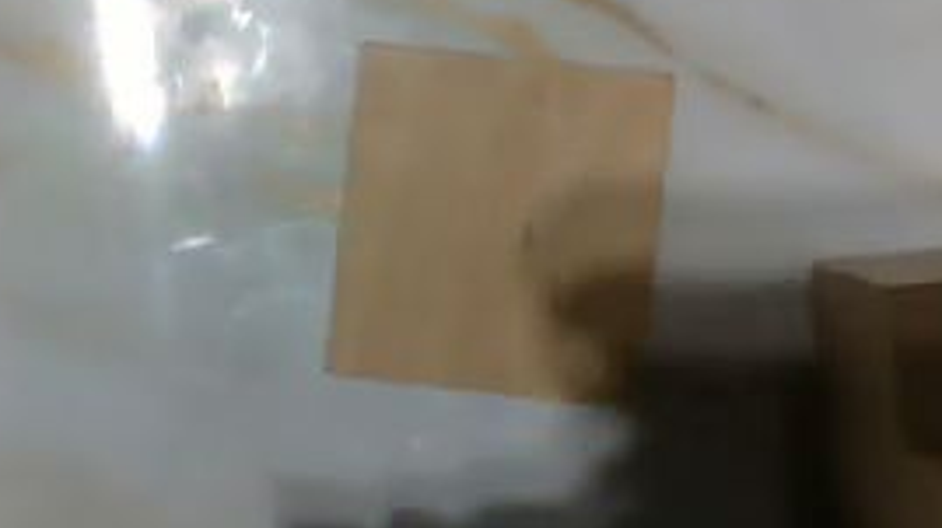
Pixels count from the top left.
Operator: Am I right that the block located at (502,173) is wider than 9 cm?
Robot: No.
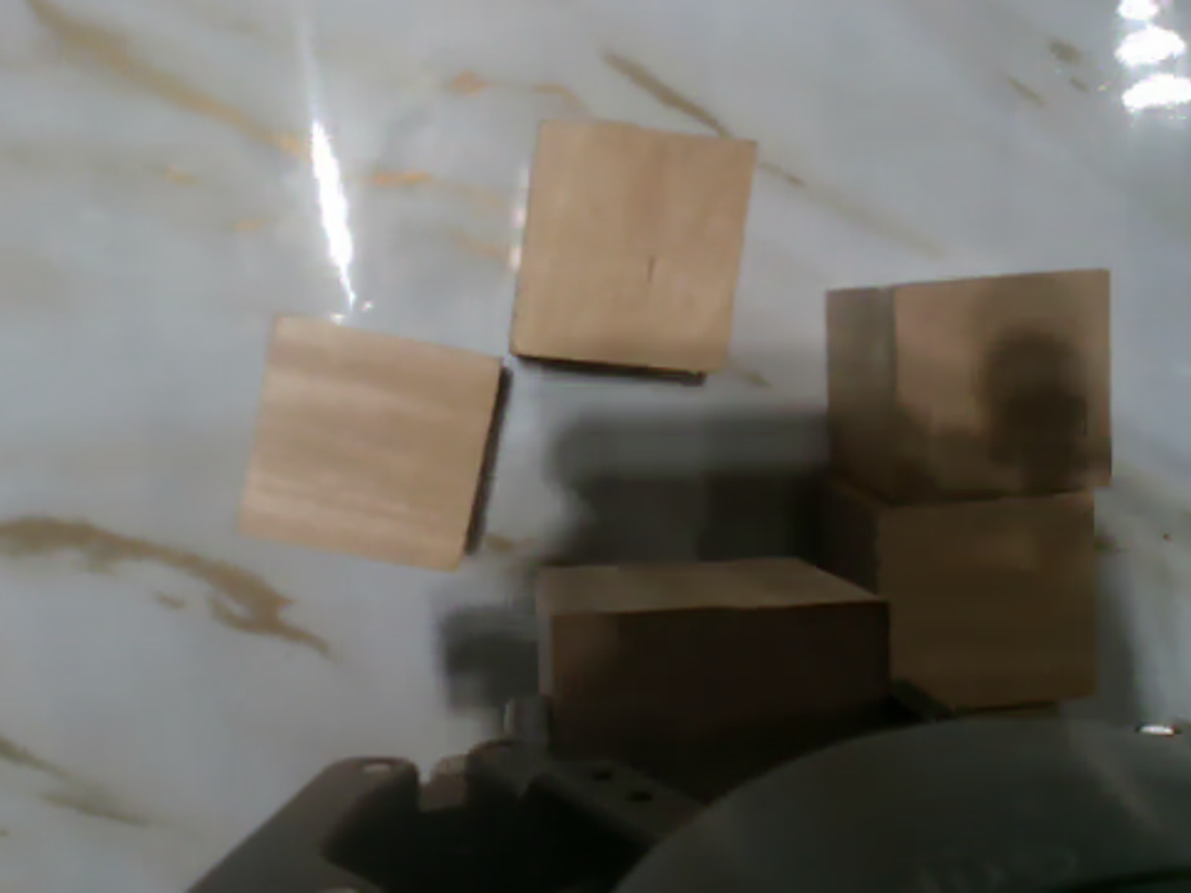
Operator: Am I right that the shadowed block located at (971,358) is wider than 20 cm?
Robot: No.
